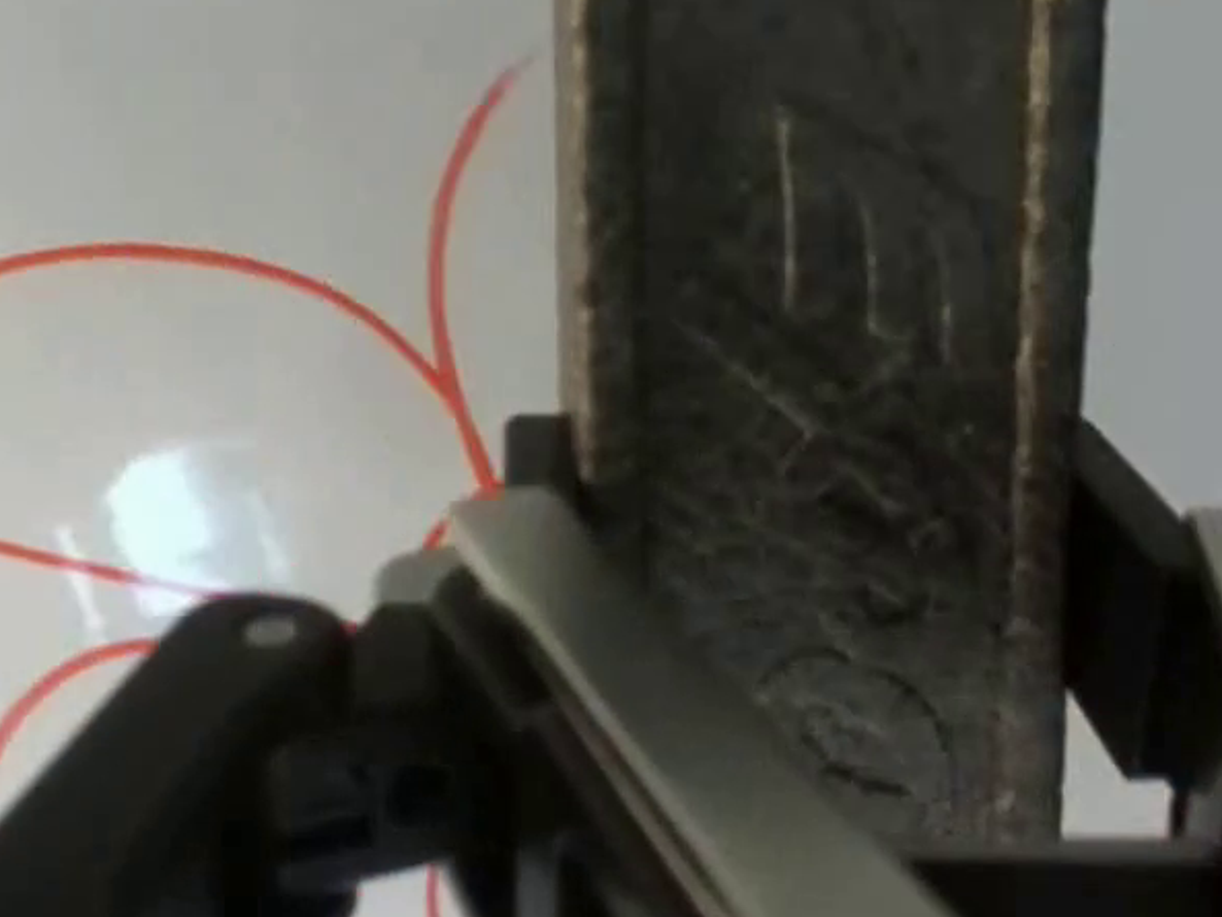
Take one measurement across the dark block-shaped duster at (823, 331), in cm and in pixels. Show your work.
Physical span ~ 4.9 cm
Opposite edges: (561, 331), (1084, 331)
Span in pixels = 1084 - 561 = 523 px
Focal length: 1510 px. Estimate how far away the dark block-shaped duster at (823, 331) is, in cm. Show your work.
Depth = focal length * physical span / span in pixels = 1510 * 4.9 / 523 = 14.1 cm
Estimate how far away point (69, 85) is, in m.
0.24
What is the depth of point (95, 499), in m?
0.26
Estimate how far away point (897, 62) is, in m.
0.14
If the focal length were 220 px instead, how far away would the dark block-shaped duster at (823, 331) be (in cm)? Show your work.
Depth = focal length * physical span / span in pixels = 220 * 4.9 / 523 = 2.1 cm
